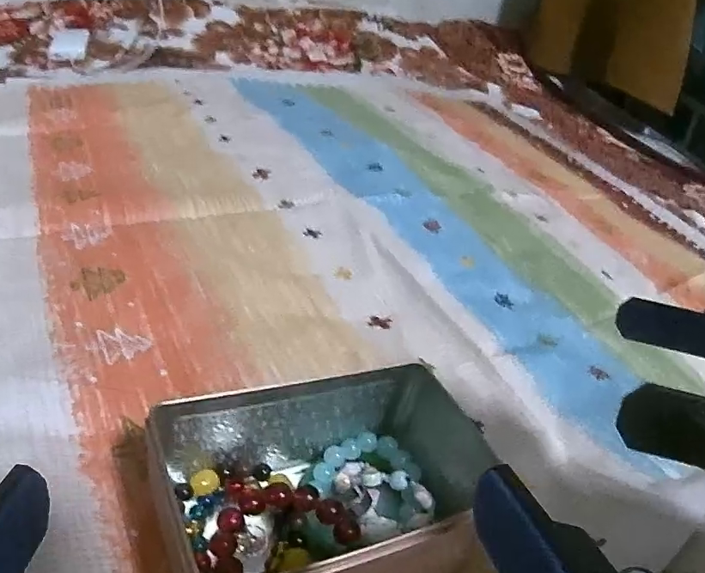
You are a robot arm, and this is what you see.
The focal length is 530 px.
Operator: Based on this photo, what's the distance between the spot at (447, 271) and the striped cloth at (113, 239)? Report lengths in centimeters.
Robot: 29.0
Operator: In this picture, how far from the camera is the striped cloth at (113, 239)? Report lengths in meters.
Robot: 0.396
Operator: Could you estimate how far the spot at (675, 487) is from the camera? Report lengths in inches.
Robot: 12.5
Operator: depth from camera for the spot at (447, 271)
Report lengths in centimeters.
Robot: 47.5
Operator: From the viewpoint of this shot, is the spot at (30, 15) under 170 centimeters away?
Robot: yes
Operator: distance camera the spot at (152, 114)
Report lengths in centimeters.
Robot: 62.0
